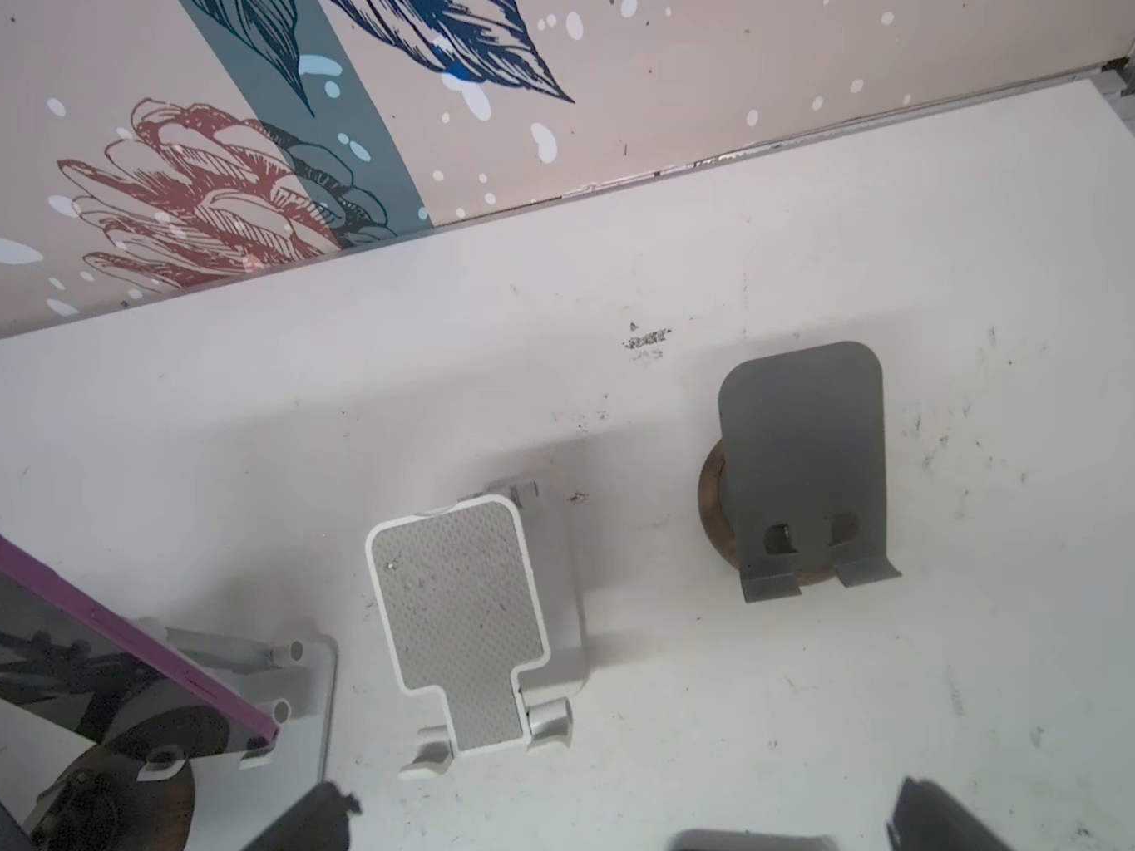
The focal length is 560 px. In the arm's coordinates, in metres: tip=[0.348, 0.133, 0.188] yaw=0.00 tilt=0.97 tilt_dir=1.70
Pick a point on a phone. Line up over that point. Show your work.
Phone: at (17, 635)
Going straight down, the gripper lands at: (692, 810)
Gap right in the image: about -0.212 m
Gap up in the image: about 0.048 m
Image right, in the arm's axes = (cos(yaw), sin(yaw)) = (cos(0.00), sin(0.00)) = (1.000, 0.000)
Image up, in the arm's axes = (-sin(yaw), cos(yaw)) = (0.000, 1.000)
Move = gap right * image right + gap up * image up = -0.212 * (1.000, 0.000) + 0.048 * (0.000, 1.000) = (-0.212, 0.048) m
Target = tip + move = (0.348, 0.133) + (-0.212, 0.048) = (0.136, 0.181) m
Length of the move = sqrt((-0.212)^2 + 0.048^2) = 0.217 m
Lined up before the move (within 0.02 m)? 0.217 >= 0.02, so no
